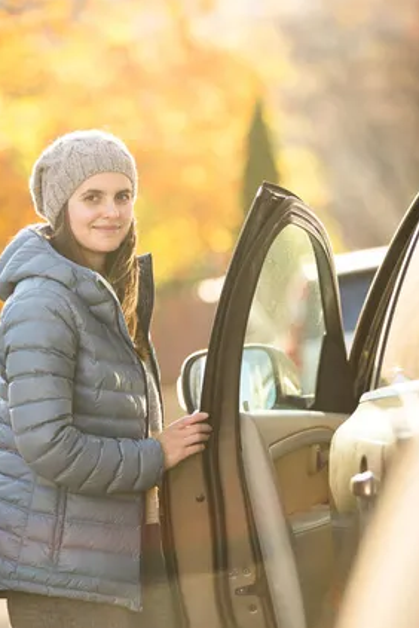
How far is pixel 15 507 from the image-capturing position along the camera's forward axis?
3788 mm

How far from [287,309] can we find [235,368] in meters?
0.59

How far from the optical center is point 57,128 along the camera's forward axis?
2217cm

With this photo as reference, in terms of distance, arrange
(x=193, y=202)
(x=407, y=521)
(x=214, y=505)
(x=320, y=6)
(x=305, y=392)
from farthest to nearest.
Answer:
(x=320, y=6), (x=193, y=202), (x=305, y=392), (x=214, y=505), (x=407, y=521)

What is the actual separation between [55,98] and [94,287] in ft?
61.4

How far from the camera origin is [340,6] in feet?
162

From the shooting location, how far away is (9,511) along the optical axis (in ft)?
12.4

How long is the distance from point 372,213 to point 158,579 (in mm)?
43075

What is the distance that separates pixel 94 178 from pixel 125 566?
0.92 meters

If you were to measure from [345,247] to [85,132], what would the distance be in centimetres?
4667

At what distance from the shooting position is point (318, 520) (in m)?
3.82

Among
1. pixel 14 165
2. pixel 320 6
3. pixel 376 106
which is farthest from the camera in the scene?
pixel 320 6

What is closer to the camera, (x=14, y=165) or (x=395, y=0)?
(x=14, y=165)

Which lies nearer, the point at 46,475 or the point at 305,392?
the point at 46,475

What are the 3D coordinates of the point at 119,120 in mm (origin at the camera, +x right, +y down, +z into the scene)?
(-1248, -2679, 23097)

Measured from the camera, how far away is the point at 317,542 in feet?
12.4

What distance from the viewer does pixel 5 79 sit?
70.9 ft

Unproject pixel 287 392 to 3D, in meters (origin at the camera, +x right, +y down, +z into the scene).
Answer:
(0.20, 0.20, 4.25)

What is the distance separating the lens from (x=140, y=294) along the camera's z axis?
419 centimetres

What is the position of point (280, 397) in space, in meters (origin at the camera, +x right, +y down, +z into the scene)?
(0.18, 0.21, 4.19)

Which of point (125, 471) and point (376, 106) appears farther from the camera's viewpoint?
point (376, 106)

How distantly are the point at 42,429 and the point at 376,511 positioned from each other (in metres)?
1.66

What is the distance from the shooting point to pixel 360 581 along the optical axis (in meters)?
1.87
